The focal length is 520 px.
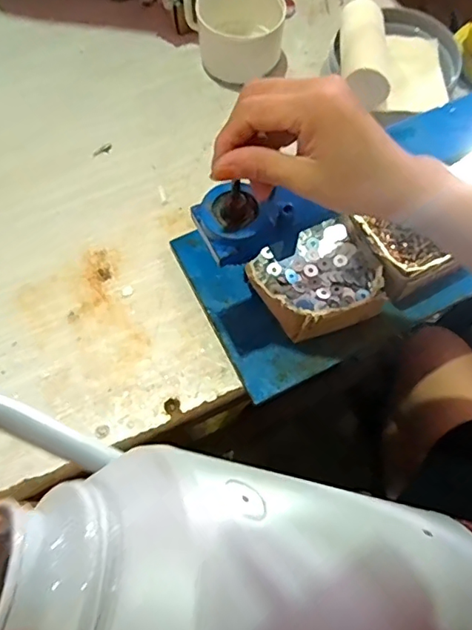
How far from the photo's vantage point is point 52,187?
2.046 feet

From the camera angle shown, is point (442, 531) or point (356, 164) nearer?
point (356, 164)

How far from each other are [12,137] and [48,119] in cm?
4.9

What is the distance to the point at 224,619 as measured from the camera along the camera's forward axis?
0.777 feet

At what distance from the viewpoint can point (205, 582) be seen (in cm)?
24.0

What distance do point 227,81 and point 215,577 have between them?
1.992ft

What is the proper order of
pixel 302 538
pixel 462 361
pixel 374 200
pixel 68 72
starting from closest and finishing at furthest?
pixel 302 538
pixel 374 200
pixel 68 72
pixel 462 361

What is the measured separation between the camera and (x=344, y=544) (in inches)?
11.96

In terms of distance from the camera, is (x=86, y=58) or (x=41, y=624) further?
(x=86, y=58)

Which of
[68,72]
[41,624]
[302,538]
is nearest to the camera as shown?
[41,624]

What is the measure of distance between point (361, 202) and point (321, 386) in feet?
2.96

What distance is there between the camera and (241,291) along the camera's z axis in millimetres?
542

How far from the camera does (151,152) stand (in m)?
0.64

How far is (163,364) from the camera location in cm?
52.8

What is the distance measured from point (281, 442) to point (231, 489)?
871 mm

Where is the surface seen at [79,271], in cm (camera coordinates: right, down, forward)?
(-17.0, -4.8, 56.7)

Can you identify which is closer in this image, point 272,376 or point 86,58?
point 272,376

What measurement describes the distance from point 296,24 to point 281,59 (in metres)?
0.09

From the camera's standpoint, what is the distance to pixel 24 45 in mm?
695

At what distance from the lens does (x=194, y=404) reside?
0.51 metres

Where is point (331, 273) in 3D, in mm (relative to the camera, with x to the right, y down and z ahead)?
(99, -44, 535)

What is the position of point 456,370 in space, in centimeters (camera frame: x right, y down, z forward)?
(31.6, 7.9, 74.0)

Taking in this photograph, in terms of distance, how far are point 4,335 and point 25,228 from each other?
0.438 ft
